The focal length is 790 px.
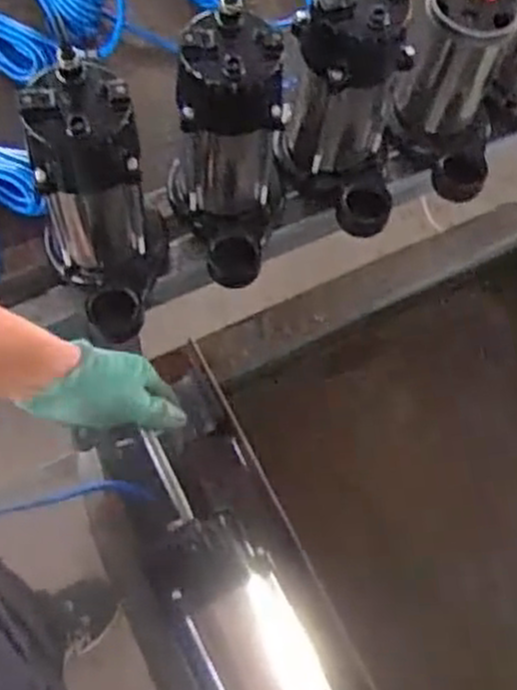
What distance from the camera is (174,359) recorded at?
805 mm

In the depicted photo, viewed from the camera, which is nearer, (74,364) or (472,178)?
(74,364)

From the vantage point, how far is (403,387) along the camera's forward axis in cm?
95.7

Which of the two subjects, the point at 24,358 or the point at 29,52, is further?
the point at 29,52

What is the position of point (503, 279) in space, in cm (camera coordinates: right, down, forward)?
(30.4, -8.2, 99.2)

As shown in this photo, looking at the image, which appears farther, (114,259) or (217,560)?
(114,259)

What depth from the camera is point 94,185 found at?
2.205ft

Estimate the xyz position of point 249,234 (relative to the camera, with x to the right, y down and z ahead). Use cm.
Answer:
(-1.0, -11.4, 81.4)

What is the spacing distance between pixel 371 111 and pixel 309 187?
4.27 inches

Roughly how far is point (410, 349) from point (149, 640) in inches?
18.71

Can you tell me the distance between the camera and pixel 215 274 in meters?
0.849

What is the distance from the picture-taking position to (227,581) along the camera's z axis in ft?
2.053

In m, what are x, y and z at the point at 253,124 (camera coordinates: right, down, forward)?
(-0.005, -0.197, 0.701)

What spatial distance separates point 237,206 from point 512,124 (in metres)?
0.368

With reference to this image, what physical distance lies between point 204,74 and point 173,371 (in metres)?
0.293

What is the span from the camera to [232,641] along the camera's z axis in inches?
24.18

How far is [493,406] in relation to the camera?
1.069 metres

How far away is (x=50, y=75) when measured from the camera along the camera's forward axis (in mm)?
627

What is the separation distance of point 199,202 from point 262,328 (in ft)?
0.485

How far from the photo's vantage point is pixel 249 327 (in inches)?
32.00

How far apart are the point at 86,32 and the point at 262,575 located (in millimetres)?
688

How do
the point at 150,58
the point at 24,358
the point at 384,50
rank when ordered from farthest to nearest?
the point at 150,58, the point at 384,50, the point at 24,358

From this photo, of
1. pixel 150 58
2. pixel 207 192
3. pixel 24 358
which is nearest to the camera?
pixel 24 358
